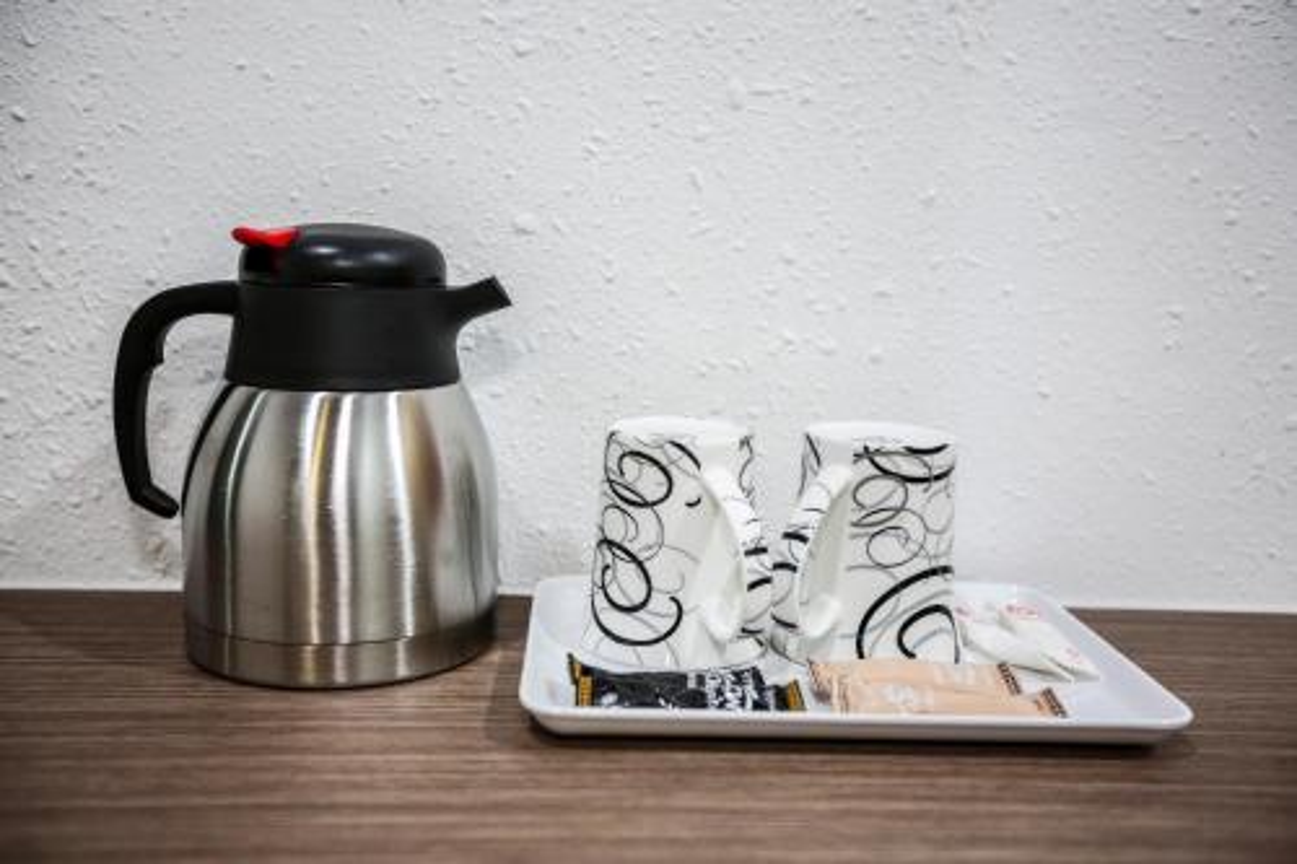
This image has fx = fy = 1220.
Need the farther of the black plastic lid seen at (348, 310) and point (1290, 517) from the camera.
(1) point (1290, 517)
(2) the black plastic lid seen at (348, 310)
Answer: 1
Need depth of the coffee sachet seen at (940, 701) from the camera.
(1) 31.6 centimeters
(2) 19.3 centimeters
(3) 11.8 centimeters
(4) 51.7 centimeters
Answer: 4
